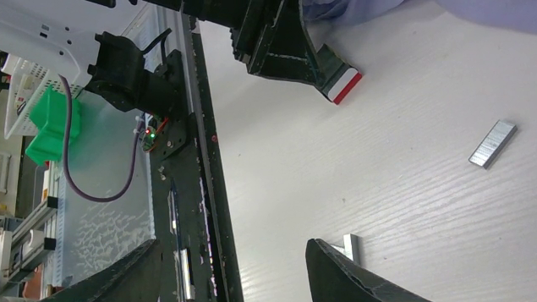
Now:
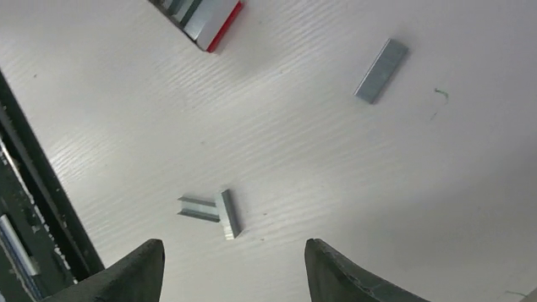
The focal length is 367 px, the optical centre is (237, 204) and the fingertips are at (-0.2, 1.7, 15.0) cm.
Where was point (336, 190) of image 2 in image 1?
[452, 239]
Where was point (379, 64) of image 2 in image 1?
[491, 138]
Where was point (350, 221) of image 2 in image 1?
[464, 268]
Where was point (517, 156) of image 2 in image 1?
out of view
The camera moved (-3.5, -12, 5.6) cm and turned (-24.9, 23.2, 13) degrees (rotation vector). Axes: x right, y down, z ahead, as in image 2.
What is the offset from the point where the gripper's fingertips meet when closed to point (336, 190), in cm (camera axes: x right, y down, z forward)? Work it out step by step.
Match in image 1: (452, 239)
Lens distortion: small
Corrected for the turn = (452, 239) rotated by (24.9, -23.2, -13) degrees = (275, 49)
Disparity in y = 49 - 190 = -141 px
Pixels from centre = 49 - 204 = -155 px
Depth = (focal length * move down - pixels from centre * move ahead) / disparity = (367 * (-12) - (-155) * 5.6) / (-141) = (-4404 - (-868)) / (-141) = -3536 / (-141) = 25.1 cm
Right of the camera = (x - centre x) * depth / focal length = (336 - 237) * 25.1 / 367 = 6.8 cm
Down from the camera = (y - centre y) * depth / focal length = (190 - 204) * 25.1 / 367 = -1.0 cm
From the fingertips = (right, down, depth) - fingertips = (6.8, -1.0, 25.1) - (-0.2, 1.7, 15.0) = (7.0, -2.7, 10.1) cm
Between the fingers? no
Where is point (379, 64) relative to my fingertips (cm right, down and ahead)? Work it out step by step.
Match in image 1: (491, 138)
Lens distortion: small
Corrected for the turn = (491, 138) rotated by (24.9, -23.2, -13) degrees = (301, -69)
Disparity in y = -69 - 64 = -133 px
Pixels from centre = -69 - 204 = -273 px
Depth = (focal length * move down - pixels from centre * move ahead) / disparity = (367 * (-12) - (-273) * 5.6) / (-133) = (-4404 - (-1528.8)) / (-133) = -2875.2 / (-133) = 21.6 cm
Right of the camera = (x - centre x) * depth / focal length = (379 - 237) * 21.6 / 367 = 8.4 cm
Down from the camera = (y - centre y) * depth / focal length = (64 - 204) * 21.6 / 367 = -8.2 cm
From the fingertips = (right, down, depth) - fingertips = (8.4, -8.2, 21.6) - (-0.2, 1.7, 15.0) = (8.6, -9.9, 6.6) cm
Between the fingers? no
